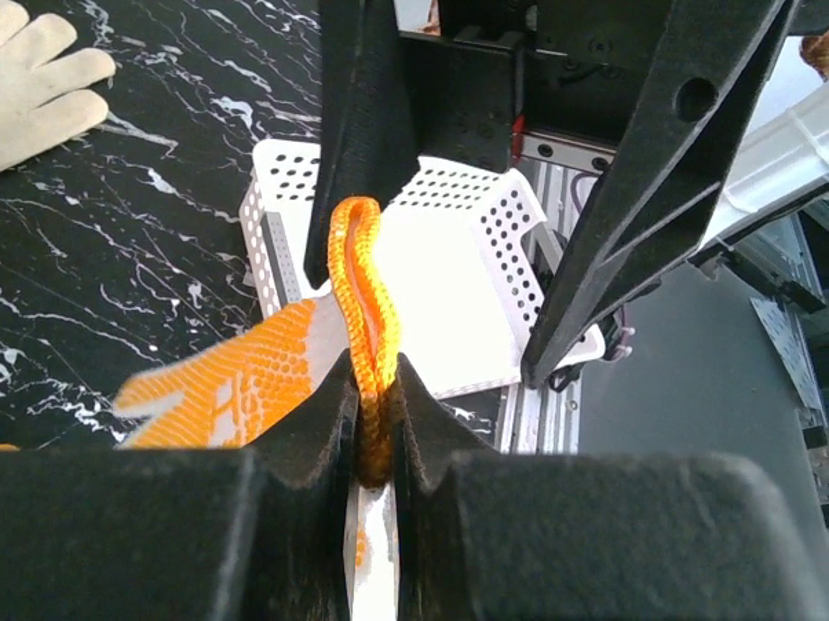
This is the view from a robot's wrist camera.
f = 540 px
Query: does the tool need to go right to center on the cream glove at 17,101
Return a boolean.
Result: False
Query: how far till the fingertips are even with the cream glove at 17,101
Measure in centimetres.
Result: Only counting the approach direction, the cream glove at 17,101 is forward of the fingertip plane by 28 cm.
